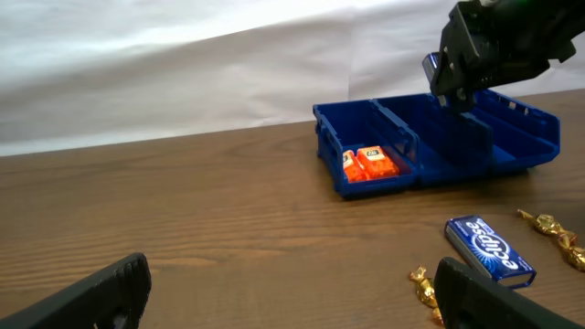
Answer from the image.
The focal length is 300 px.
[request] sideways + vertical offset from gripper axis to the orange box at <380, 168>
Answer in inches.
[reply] right by 4.3 in and down by 4.2 in
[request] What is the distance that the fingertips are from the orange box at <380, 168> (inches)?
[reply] 12.9 in
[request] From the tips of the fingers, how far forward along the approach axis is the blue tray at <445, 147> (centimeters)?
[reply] 36.4 cm
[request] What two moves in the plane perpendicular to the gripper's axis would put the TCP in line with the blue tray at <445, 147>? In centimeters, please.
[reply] right by 22.3 cm and down by 10.5 cm
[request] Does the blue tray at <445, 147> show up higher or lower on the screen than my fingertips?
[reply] higher
